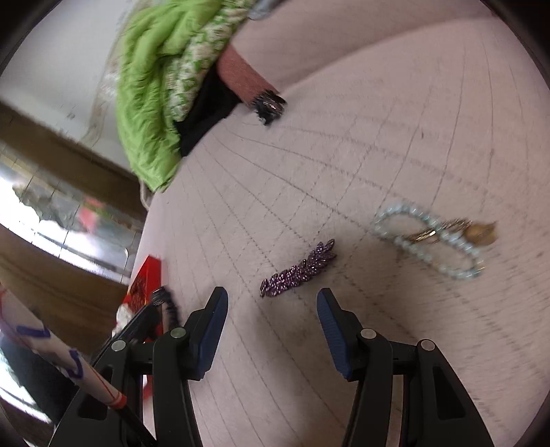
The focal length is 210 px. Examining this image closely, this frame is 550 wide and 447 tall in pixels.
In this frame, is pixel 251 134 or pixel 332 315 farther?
pixel 251 134

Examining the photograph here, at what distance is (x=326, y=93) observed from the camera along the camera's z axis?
0.236 metres

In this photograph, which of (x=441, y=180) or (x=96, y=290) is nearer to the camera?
(x=441, y=180)

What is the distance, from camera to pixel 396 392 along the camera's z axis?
7.8 cm

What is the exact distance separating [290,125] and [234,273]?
208mm

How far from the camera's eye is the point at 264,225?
0.701 ft

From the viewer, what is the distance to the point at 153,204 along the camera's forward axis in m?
0.689

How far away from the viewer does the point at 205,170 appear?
1.369 ft

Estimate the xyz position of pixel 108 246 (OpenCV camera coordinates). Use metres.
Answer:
(-0.835, 0.047, 0.844)

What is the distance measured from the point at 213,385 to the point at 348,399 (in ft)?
0.451

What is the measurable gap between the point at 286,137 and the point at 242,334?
0.773 feet

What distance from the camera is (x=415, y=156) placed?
12.4 centimetres

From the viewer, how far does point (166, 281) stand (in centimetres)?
33.9

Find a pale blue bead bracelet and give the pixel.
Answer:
(426, 241)

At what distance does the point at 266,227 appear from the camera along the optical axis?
0.688 feet

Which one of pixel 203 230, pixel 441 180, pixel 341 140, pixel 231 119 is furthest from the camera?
pixel 231 119

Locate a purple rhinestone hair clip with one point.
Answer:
[297,270]

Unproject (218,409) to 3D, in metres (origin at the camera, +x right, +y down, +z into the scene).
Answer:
(-0.051, 0.166, 0.150)

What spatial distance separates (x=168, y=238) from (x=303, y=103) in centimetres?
36.6
